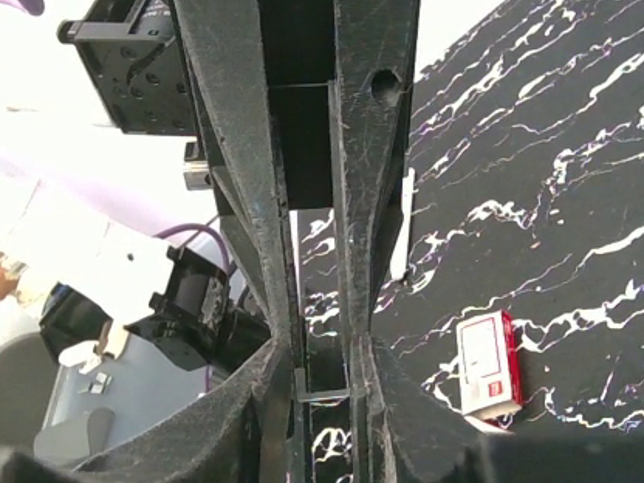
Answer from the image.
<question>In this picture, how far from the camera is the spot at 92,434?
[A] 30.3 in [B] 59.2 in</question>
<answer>[A] 30.3 in</answer>
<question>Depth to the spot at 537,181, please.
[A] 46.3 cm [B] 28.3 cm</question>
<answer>[A] 46.3 cm</answer>
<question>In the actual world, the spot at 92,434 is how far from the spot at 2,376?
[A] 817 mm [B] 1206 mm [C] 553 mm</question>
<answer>[C] 553 mm</answer>
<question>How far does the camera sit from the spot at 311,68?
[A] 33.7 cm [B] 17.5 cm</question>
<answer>[B] 17.5 cm</answer>
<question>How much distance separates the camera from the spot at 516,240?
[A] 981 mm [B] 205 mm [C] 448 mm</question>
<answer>[C] 448 mm</answer>
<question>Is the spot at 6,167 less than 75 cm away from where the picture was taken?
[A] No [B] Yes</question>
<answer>[B] Yes</answer>
